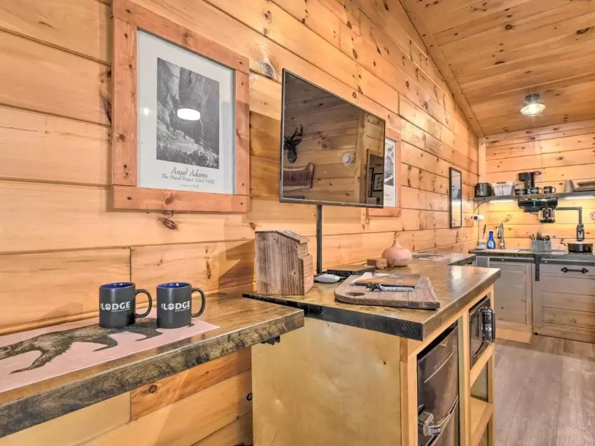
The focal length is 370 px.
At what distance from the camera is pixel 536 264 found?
12.3 ft

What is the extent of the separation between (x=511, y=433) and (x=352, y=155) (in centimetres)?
181

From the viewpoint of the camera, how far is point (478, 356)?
161cm

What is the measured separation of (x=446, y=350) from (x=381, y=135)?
1.10 meters

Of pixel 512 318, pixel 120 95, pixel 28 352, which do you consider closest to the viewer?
pixel 28 352

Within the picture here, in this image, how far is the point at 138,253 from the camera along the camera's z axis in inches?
41.9

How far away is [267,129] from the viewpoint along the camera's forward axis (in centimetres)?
152

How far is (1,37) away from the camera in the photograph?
81cm

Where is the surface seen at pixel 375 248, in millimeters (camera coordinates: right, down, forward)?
(485, 163, 2330)

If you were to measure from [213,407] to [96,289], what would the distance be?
581 mm

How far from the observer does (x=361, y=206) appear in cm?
175

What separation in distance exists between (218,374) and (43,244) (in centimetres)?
70

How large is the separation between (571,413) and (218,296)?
2381 mm

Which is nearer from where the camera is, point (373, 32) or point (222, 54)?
point (222, 54)

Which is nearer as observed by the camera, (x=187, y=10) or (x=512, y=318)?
(x=187, y=10)

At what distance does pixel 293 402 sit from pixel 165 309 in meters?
0.61

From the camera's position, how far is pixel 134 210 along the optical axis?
105cm

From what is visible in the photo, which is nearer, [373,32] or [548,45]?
[373,32]

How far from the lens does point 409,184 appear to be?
282 centimetres

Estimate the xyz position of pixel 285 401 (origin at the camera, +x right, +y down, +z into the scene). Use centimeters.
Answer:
(-4, 59, 121)

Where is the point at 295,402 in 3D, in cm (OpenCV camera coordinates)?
(-1, 58, 118)

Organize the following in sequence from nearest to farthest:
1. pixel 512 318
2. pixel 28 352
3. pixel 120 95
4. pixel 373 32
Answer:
pixel 28 352 < pixel 120 95 < pixel 373 32 < pixel 512 318

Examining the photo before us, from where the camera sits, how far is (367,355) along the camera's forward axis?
40.7 inches
